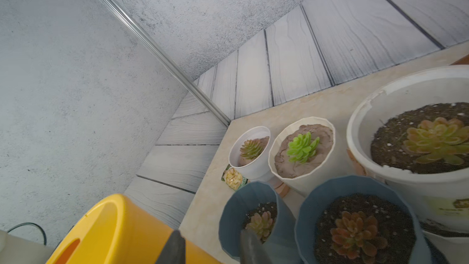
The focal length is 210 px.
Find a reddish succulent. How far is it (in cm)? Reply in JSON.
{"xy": [355, 237], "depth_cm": 26.0}
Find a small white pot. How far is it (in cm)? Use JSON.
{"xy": [334, 167], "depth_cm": 33.6}
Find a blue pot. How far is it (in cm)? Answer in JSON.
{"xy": [373, 186], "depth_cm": 27.8}
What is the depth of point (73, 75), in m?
0.72
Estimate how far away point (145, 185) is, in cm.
79.4
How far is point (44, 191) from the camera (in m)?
0.62
